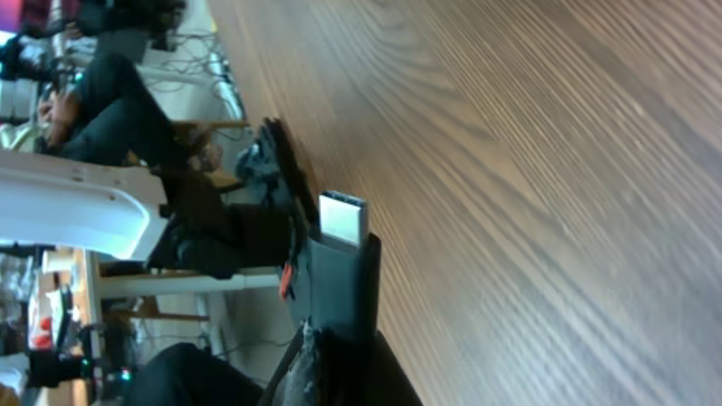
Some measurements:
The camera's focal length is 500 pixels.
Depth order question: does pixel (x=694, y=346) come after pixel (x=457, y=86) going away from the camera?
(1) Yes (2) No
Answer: 2
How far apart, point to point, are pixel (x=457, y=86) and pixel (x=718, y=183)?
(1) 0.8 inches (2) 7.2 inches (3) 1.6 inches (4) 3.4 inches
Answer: 2
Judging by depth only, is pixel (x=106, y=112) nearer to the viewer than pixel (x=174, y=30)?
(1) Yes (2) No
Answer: 1
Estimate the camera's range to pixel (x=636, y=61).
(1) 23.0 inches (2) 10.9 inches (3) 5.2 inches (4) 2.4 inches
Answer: 2
